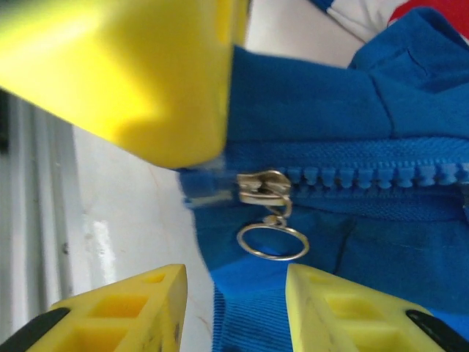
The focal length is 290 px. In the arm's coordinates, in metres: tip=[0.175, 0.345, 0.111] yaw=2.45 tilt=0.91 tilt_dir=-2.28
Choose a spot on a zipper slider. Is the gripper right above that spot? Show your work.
Zipper slider: at (267, 188)
Spot straight below the gripper: (236, 280)
Offset right in the picture ~ 0.007 m
Offset up in the picture ~ 0.017 m
Picture right, in the arm's axes = (cos(yaw), sin(yaw)) = (cos(2.45), sin(2.45)) = (-0.770, 0.638)
Picture up, in the arm's axes = (-sin(yaw), cos(yaw)) = (-0.638, -0.770)
Move = offset right * picture right + offset up * picture up = 0.007 * (-0.770, 0.638) + 0.017 * (-0.638, -0.770) = (-0.016, -0.009) m
Target = tip + move = (0.175, 0.345) + (-0.016, -0.009) = (0.159, 0.336) m
Distance to move = sqrt((-0.016)**2 + (-0.009)**2) = 0.018 m
Lined up (within 0.02 m)? 0.018 < 0.02, so yes
